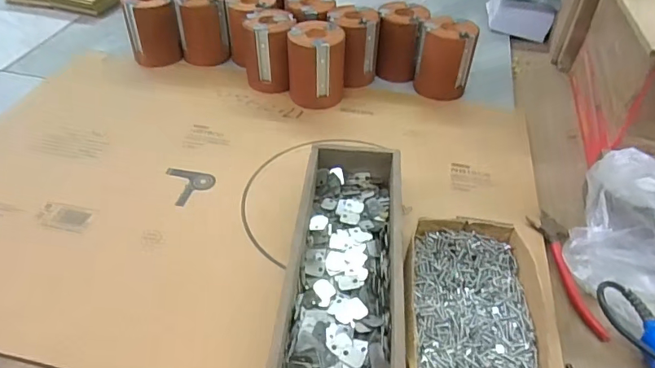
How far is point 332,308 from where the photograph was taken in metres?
0.414

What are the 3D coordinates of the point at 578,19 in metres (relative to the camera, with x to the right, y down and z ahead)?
(0.394, -0.258, 0.737)

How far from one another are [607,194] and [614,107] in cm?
13.4

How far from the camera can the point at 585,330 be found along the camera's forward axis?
0.440 meters

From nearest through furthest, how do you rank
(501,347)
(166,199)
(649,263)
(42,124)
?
1. (501,347)
2. (649,263)
3. (166,199)
4. (42,124)

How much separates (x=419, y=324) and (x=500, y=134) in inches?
13.59

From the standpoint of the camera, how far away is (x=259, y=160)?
0.600 meters

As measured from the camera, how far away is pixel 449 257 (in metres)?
0.457

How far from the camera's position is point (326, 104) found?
67.4 cm

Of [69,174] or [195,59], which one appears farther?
[195,59]

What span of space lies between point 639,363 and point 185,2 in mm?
717

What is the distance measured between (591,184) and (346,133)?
0.301 m

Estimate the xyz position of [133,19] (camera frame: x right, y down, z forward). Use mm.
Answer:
(-292, -248, 703)

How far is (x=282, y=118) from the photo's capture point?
664mm

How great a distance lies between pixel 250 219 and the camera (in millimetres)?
521

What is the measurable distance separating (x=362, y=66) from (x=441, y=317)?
0.417m

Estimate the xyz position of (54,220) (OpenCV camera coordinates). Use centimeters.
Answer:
(-29.7, 3.9, 50.8)

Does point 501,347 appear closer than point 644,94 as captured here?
Yes

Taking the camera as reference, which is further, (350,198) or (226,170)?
(226,170)

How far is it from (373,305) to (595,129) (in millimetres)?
417

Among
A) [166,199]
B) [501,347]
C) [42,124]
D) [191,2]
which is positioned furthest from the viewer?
[191,2]

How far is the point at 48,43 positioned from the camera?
804 millimetres

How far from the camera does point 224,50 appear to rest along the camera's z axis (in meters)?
0.760
